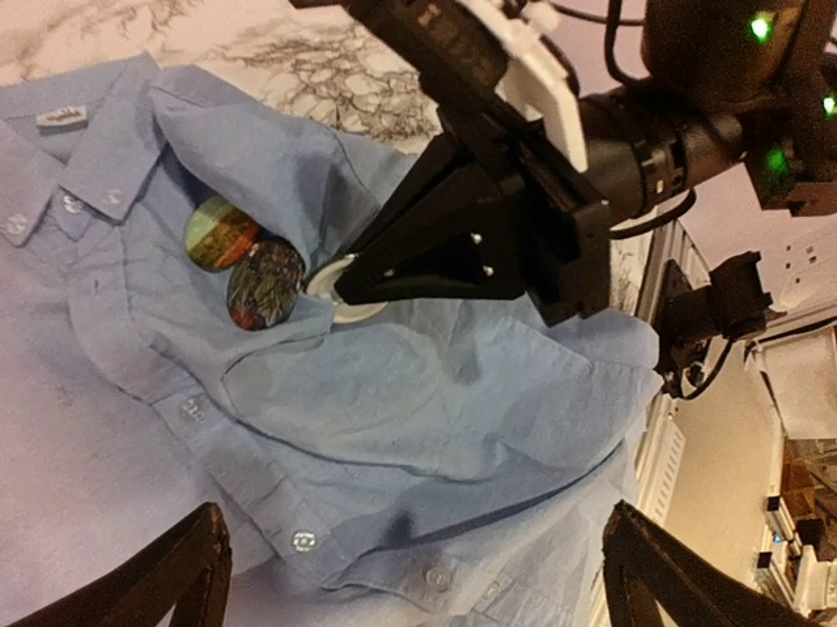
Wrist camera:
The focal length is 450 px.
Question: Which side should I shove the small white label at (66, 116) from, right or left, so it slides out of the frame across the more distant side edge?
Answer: Left.

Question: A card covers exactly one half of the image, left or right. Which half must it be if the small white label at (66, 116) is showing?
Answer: Right.

